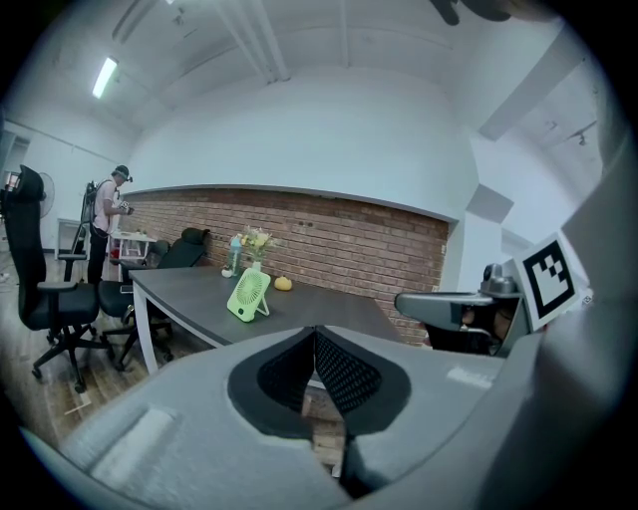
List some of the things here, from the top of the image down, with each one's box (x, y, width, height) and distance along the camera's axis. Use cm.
flower bouquet in vase: [241, 226, 35, 45], 88.7 cm
blue bottle: [227, 236, 15, 40], 90.3 cm
green portable fan: [227, 268, 44, 54], 45.8 cm
yellow pumpkin: [274, 276, 18, 15], 84.7 cm

